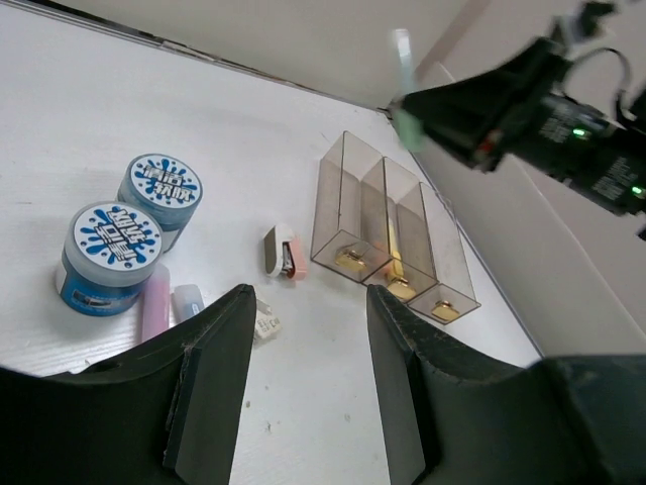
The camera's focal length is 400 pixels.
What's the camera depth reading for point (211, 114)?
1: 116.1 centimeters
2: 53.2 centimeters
2
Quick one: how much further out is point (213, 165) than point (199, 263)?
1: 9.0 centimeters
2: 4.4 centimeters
1
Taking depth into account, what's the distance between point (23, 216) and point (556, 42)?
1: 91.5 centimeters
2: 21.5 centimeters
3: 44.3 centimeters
3
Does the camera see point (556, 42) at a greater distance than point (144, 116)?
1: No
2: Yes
1
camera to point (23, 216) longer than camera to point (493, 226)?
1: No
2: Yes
1
